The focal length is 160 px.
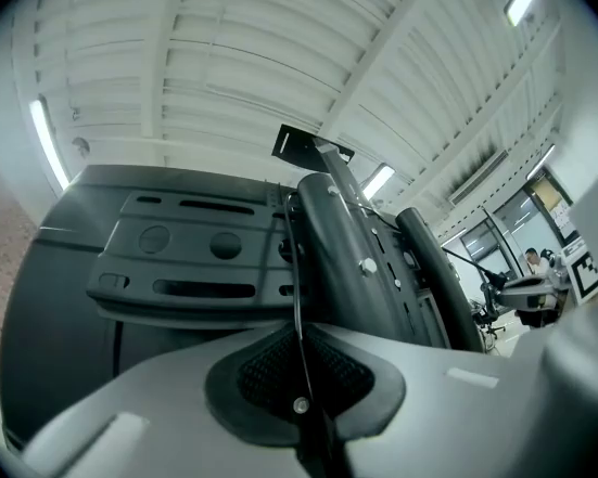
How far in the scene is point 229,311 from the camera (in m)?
0.115

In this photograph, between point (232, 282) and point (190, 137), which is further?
point (190, 137)

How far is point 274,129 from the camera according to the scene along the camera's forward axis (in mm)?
1331

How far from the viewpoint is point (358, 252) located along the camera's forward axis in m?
0.131

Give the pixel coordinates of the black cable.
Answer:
(297,289)

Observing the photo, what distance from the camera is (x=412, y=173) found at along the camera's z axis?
2021 millimetres

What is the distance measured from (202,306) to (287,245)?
97 millimetres

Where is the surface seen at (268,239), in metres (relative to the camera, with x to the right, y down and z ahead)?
(-0.031, 0.000, 0.166)

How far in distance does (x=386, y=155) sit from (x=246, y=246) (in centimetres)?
217.5

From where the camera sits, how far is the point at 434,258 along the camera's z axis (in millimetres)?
223

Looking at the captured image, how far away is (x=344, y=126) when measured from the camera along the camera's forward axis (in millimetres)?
1390

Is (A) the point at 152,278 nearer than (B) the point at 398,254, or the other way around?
(A) the point at 152,278

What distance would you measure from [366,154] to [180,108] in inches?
74.39

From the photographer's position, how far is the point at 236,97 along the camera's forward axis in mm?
1023

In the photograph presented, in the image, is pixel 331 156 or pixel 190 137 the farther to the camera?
pixel 190 137

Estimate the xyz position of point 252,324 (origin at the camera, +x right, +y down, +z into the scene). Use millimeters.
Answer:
(-38, 70, 121)

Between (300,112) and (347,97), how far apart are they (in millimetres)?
422

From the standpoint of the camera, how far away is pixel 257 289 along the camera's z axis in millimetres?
129

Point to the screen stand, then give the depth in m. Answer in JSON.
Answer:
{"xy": [353, 258], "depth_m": 0.127}
